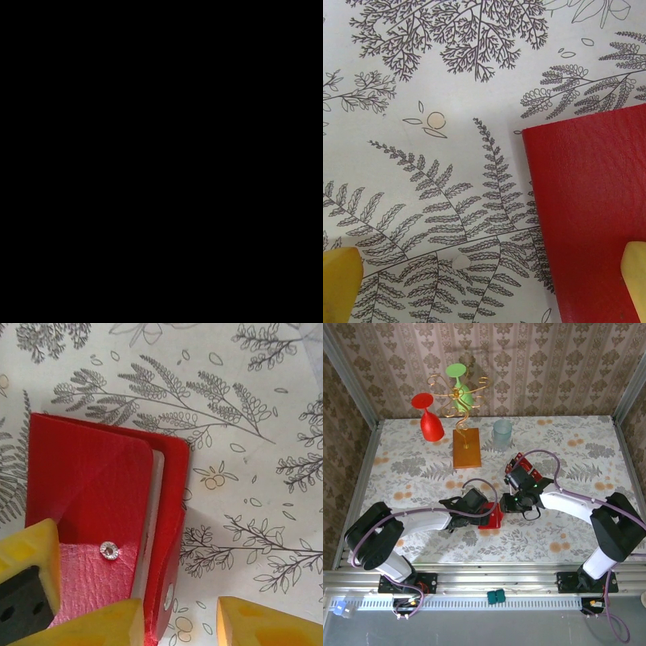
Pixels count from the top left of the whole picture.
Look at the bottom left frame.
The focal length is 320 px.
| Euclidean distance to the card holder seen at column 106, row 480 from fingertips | 7 cm |
